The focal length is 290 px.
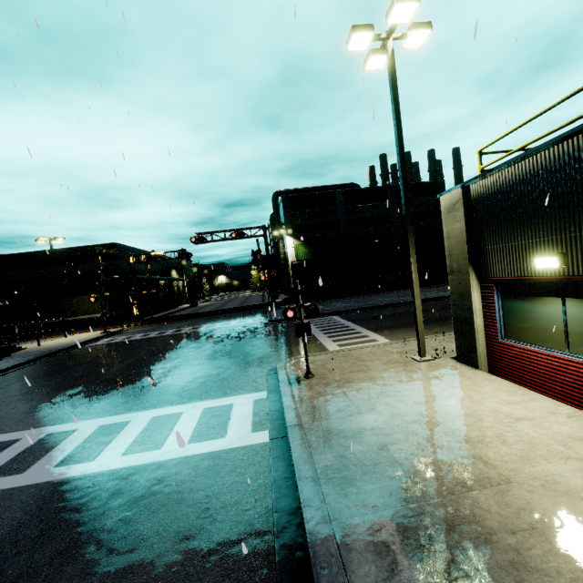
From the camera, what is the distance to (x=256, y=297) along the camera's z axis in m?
66.4

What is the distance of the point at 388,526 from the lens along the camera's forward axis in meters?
3.48

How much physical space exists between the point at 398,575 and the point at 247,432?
4.26 metres

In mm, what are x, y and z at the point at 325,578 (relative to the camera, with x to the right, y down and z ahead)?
(345, 2900, 2941)

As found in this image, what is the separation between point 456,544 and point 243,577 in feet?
7.91

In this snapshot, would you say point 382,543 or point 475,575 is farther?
point 382,543

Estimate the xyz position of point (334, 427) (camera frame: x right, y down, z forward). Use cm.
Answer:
(87, 273, 584)

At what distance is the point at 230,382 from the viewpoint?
33.5 ft

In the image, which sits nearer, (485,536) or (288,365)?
(485,536)

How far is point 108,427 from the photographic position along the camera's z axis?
778 cm

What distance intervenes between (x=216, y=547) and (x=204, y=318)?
2988cm

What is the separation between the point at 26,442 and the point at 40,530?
4.31 metres

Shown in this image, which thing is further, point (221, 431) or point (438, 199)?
point (438, 199)

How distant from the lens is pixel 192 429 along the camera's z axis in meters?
7.08

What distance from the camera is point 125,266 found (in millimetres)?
42219

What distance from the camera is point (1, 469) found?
20.9 ft

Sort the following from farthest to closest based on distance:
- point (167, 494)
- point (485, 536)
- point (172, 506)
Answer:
point (167, 494) → point (172, 506) → point (485, 536)

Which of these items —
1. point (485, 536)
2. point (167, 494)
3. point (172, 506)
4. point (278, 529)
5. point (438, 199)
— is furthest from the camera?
point (438, 199)

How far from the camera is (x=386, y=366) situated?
29.5 ft

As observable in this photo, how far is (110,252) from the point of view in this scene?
39.7 metres

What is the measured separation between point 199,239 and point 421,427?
28.5 meters

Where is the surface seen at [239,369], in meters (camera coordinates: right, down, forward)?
(-2.09, 3.11, 11.62)

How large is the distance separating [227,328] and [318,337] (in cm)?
1014
